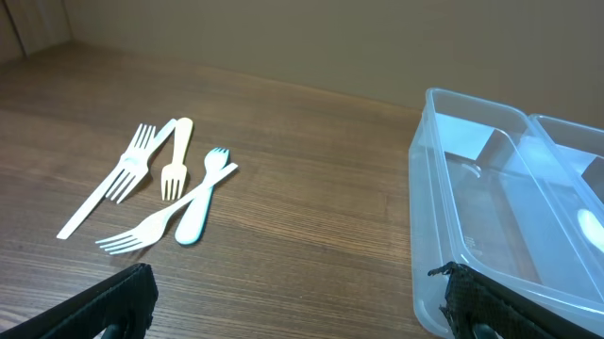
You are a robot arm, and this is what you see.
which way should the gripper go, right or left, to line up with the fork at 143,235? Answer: left
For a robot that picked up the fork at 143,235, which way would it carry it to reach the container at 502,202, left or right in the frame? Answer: right
